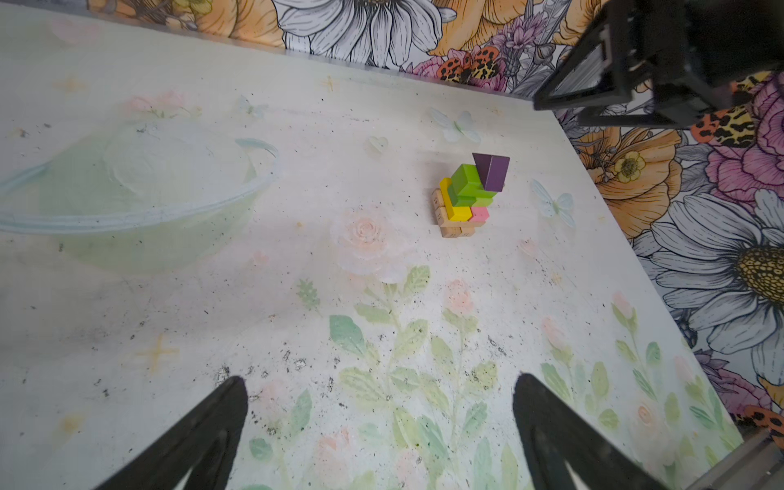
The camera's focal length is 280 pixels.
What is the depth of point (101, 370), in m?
0.231
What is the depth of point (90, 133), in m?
0.310
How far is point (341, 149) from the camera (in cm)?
42.2
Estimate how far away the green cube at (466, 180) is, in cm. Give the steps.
Actual size ≈ 4.9 cm
Opposite edges: (457, 169), (479, 197)
Size in pixels = √((479 - 457)² + (197 - 169)²) = 36 px
Distance = focal length · actual size / size in pixels = 280 · 4.9 / 36 = 38.1 cm
